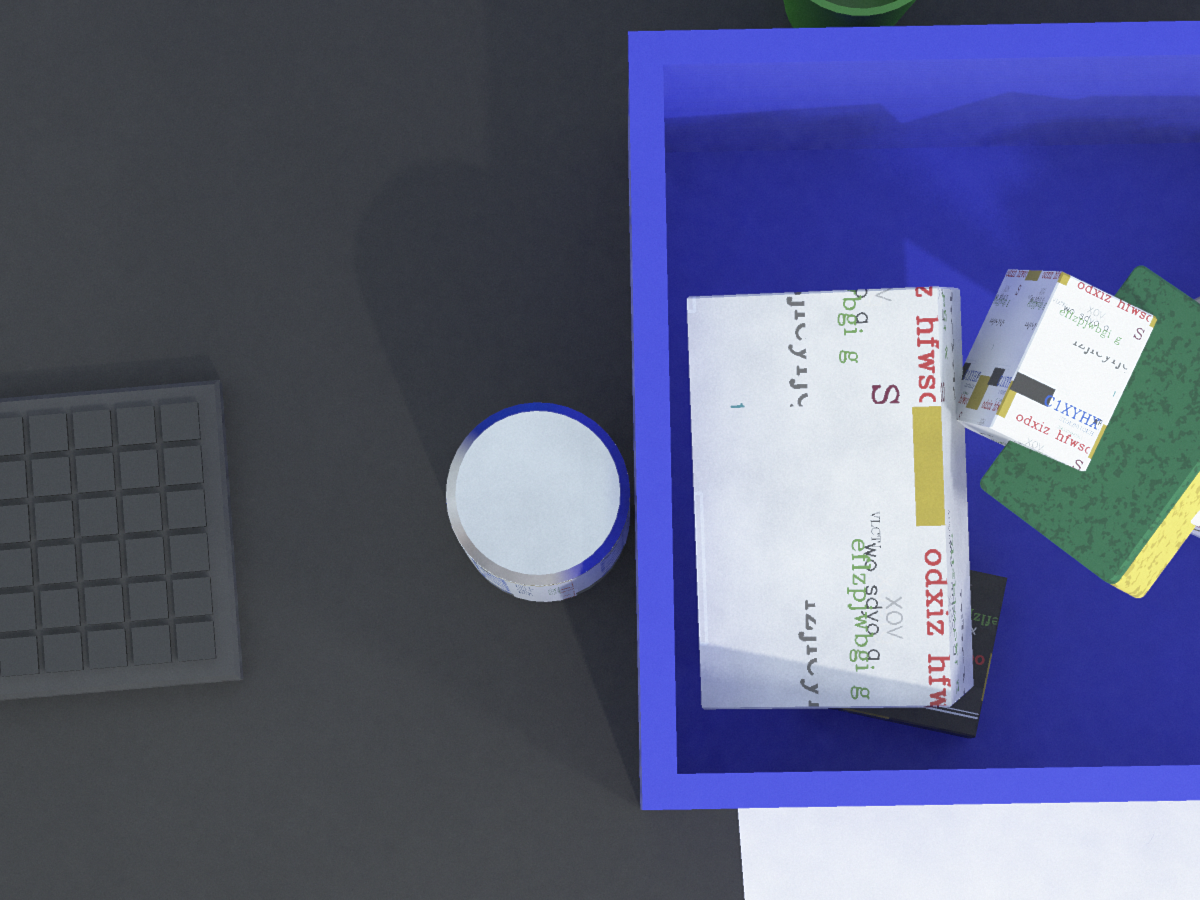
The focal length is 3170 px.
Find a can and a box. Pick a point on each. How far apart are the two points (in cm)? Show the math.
Can: at (540, 501), depth ≈ 126.9 cm
Box: at (830, 499), depth ≈ 123.7 cm
Difference in the image plane ≈ 11.4 cm
Depth difference = 126.9 - 123.7 = 3.2 cm
Distance = sqrt(difference in the image plane^2 + depth difference^2) = sqrt(11.4^2 + 3.2^2) = 11.8 cm
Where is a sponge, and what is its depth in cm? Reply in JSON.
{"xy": [1129, 460], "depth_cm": 120.8}
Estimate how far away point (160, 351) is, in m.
1.388
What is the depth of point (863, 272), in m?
1.386
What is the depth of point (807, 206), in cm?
139.0
